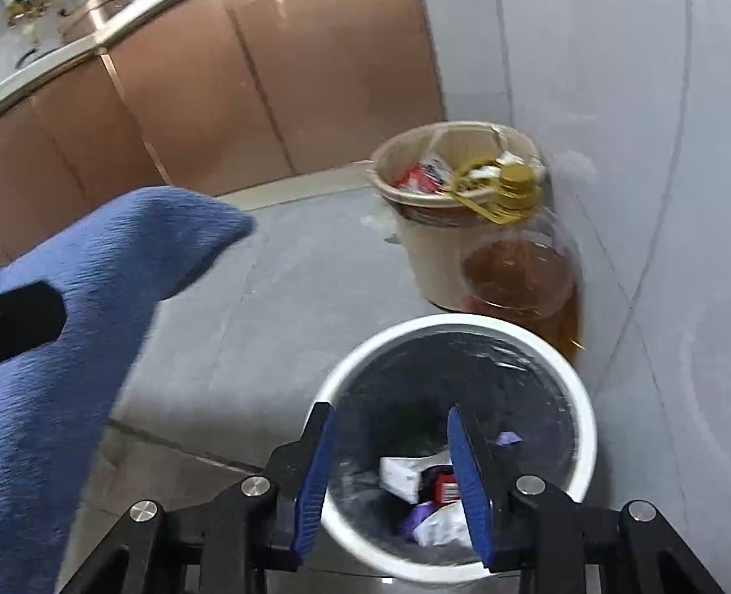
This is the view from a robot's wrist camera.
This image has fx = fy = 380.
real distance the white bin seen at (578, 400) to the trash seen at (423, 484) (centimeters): 18
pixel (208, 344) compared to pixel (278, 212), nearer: pixel (208, 344)
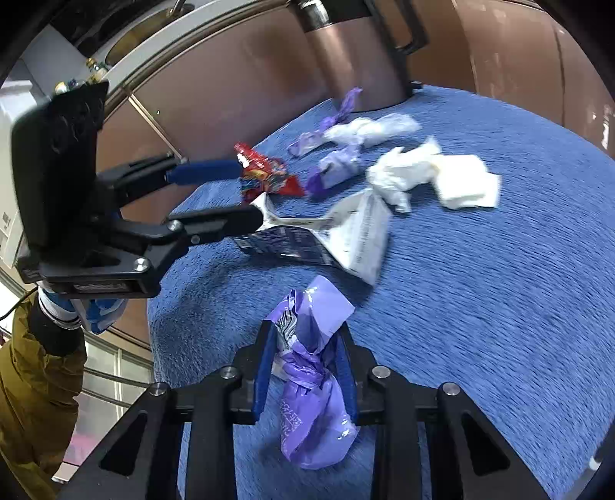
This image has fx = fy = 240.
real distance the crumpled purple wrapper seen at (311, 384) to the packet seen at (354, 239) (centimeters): 8
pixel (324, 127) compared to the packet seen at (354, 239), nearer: packet seen at (354, 239)
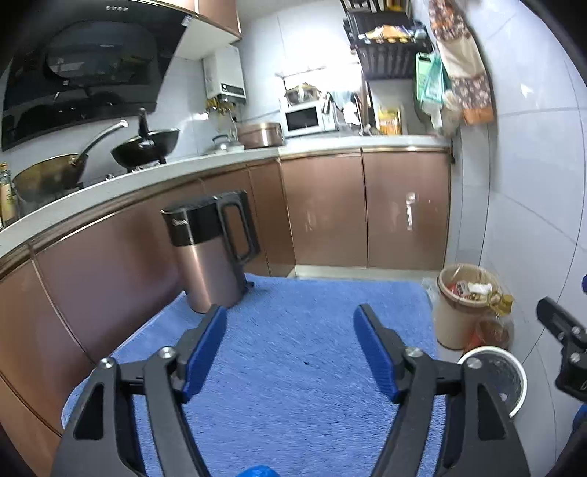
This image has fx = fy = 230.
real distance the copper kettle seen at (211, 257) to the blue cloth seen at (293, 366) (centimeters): 27
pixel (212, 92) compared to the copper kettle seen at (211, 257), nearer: copper kettle seen at (211, 257)
